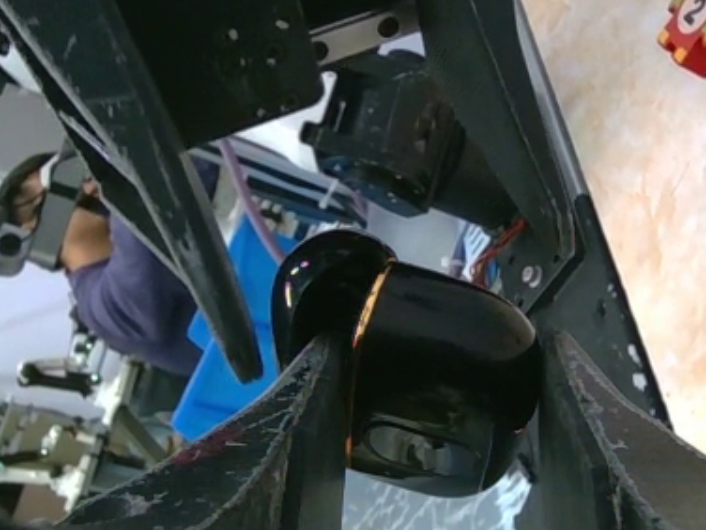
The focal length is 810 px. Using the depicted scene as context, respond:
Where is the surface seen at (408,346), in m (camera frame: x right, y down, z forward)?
(0.009, 0.012, 0.125)

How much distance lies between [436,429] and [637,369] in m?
0.285

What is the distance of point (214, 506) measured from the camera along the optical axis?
7.6cm

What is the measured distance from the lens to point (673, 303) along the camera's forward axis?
1.220ft

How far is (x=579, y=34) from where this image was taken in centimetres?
55.5

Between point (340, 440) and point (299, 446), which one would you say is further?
point (340, 440)

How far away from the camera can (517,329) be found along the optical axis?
12.9 cm

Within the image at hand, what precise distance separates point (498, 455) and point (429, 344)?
0.021 meters

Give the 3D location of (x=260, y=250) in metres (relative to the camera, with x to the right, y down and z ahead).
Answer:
(-0.093, -0.015, 0.869)

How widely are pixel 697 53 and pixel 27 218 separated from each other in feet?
2.513

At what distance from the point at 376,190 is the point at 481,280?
0.361ft

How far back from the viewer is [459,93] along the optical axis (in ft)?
0.605

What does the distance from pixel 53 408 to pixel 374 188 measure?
10.066 ft

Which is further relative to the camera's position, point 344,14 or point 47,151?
point 47,151

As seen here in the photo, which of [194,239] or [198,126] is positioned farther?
[198,126]

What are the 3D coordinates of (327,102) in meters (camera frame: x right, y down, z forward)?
(-0.014, -0.097, 0.490)

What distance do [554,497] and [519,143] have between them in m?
0.071

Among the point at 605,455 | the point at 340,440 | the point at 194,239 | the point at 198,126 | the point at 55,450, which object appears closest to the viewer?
the point at 605,455

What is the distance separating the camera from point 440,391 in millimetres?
125

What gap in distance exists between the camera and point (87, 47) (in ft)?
0.498

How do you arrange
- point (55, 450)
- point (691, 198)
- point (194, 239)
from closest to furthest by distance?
point (194, 239), point (691, 198), point (55, 450)

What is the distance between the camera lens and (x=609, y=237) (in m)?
0.441

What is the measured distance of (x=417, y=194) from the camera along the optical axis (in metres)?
0.496
